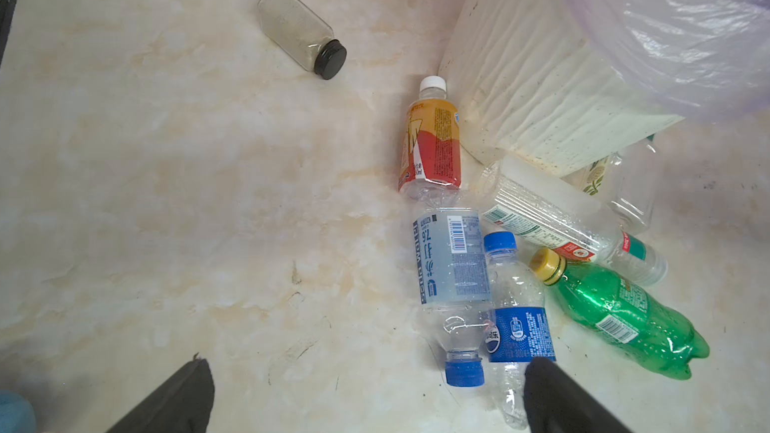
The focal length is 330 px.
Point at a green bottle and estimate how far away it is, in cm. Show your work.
Location: (600, 300)
Edge pixels: (601, 335), (635, 285)
Size in pixels = √((635 - 601)² + (335 - 285)²) = 60 px
Real size ≈ 5.3 cm
Depth = focal length · real size / size in pixels = 330 · 5.3 / 60 = 29.1 cm
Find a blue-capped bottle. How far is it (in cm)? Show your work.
Location: (517, 339)
Edge pixels: (484, 332), (548, 327)
Size in pixels = √((548 - 484)² + (332 - 327)²) = 64 px
Real size ≈ 5.5 cm
Depth = focal length · real size / size in pixels = 330 · 5.5 / 64 = 28.4 cm
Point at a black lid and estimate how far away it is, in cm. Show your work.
Location: (331, 57)
Edge pixels: (320, 75), (340, 44)
Size in pixels = √((340 - 320)² + (75 - 44)²) = 37 px
Real size ≈ 3.9 cm
Depth = focal length · real size / size in pixels = 330 · 3.9 / 37 = 34.8 cm
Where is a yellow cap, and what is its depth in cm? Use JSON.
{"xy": [547, 264], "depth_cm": 31.9}
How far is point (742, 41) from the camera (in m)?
0.179
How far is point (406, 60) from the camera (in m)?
0.427
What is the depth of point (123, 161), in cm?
33.3
